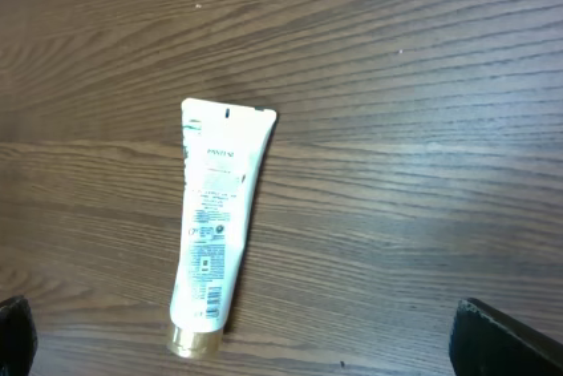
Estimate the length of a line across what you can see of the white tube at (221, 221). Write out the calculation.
True size: about 20.8 cm
Opposite edges: (214, 351), (229, 105)
Size in the image = sqrt((229 - 214)^2 + (351 - 105)^2) = 246 px
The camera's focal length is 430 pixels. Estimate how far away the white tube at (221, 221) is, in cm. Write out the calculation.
Depth = focal length * true size / size in the image = 430 * 20.8 / 246 = 36.4 cm
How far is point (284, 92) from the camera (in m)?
0.359
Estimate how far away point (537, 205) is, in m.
0.272
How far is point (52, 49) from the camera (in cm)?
50.9
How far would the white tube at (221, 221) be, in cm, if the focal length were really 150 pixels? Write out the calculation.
Depth = focal length * true size / size in the image = 150 * 20.8 / 246 = 12.7 cm
